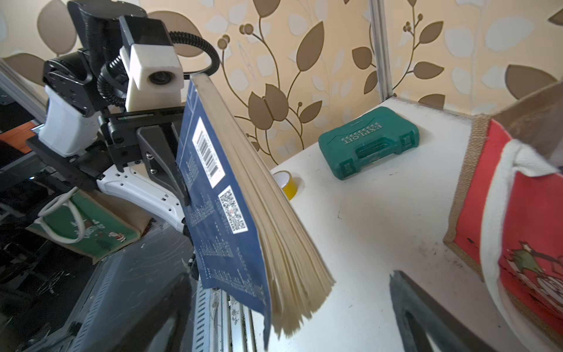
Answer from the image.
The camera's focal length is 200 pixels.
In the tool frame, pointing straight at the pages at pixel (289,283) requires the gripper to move down.
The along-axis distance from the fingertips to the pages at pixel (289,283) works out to 0.7 inches.
